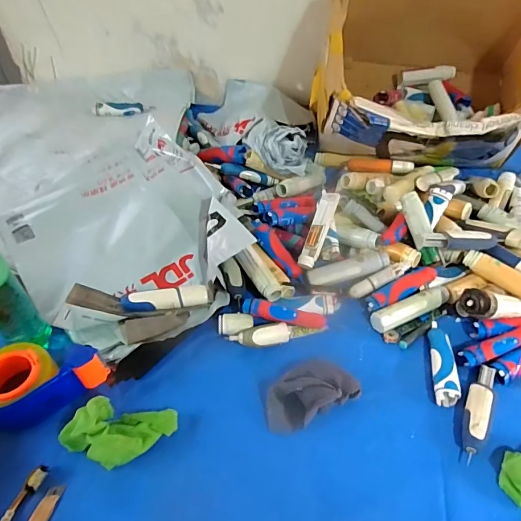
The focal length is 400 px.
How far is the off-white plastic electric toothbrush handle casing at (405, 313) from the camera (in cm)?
66.4
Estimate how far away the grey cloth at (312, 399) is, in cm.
56.4
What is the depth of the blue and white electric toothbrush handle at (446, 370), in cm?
60.4
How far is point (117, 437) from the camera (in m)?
0.50
